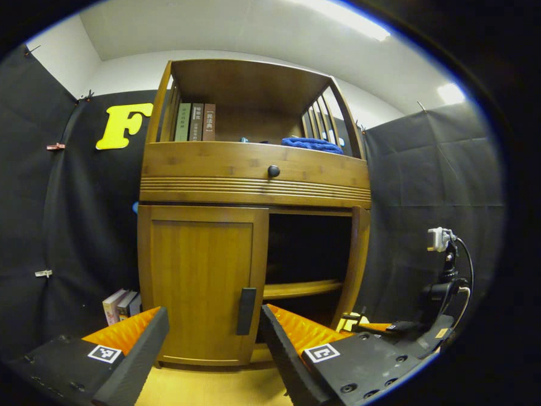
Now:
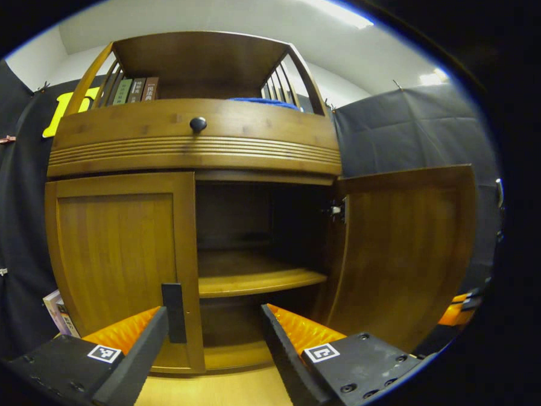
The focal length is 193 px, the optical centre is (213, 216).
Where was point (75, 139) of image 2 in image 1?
[167, 169]
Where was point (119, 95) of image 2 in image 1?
[180, 119]
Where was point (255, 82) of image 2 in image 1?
[298, 110]
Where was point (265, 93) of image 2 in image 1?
[306, 119]
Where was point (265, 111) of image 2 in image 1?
[318, 158]
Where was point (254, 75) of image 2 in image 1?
[297, 104]
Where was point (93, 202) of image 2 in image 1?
[187, 226]
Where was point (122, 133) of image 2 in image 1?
[211, 171]
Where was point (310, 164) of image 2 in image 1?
[348, 202]
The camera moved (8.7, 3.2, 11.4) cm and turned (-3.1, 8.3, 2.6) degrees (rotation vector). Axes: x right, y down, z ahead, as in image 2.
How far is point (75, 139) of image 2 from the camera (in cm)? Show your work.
Match in image 1: (167, 169)
Lens distortion: too large to triangulate
Estimated depth ≈ 25.8 cm
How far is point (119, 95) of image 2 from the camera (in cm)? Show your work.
Match in image 1: (180, 119)
Lens distortion: too large to triangulate
Estimated depth ≈ 47.0 cm
